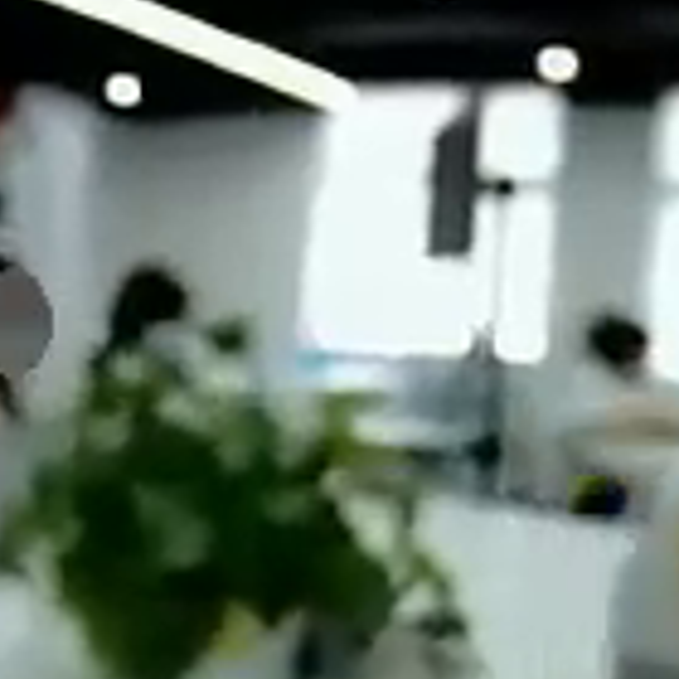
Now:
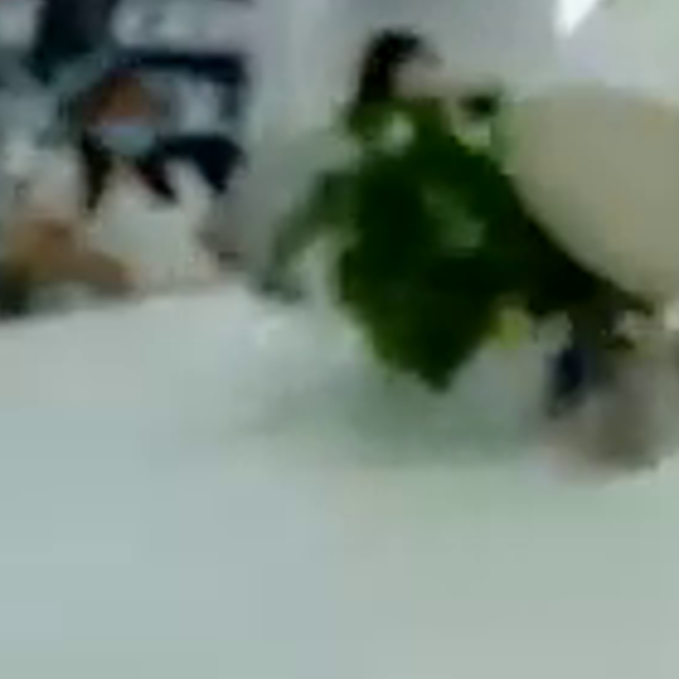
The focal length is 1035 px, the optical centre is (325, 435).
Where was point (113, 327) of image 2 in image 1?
out of view
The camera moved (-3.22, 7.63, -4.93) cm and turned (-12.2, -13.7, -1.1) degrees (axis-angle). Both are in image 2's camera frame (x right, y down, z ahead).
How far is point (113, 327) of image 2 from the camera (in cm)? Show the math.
In image 1: out of view, so can't triangulate
Depth by eye ≈ 127.6 cm
